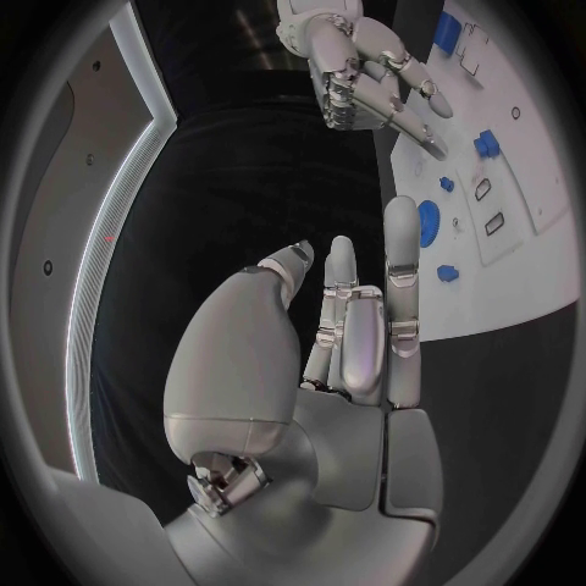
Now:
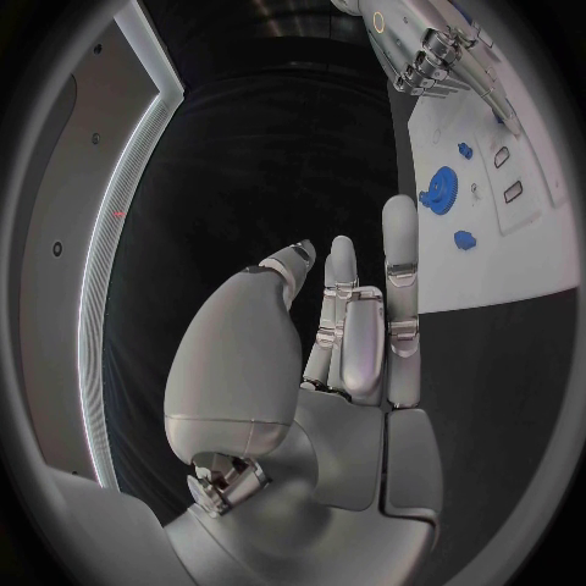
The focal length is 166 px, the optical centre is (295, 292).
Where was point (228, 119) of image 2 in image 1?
[220, 148]
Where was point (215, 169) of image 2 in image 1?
[206, 198]
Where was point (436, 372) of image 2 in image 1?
[422, 400]
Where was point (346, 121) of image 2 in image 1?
[332, 152]
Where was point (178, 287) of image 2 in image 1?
[167, 316]
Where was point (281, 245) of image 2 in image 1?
hidden
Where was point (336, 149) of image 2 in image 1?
[323, 180]
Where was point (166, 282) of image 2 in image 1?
[155, 310]
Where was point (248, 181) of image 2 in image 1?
[237, 212]
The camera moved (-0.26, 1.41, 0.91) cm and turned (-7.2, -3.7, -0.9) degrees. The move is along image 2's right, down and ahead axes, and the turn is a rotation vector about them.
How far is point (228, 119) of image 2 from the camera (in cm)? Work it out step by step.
In image 1: (220, 148)
Lens distortion: too large to triangulate
Depth by eye ≈ 73.1 cm
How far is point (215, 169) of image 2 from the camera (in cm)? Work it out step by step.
In image 1: (206, 198)
Lens distortion: too large to triangulate
Depth by eye ≈ 70.4 cm
